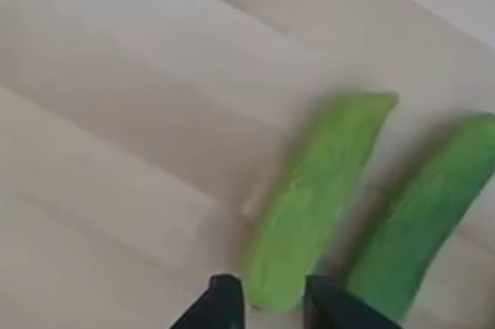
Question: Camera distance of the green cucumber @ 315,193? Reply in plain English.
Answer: About 281 millimeters.

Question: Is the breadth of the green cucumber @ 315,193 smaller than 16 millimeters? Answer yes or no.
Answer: No

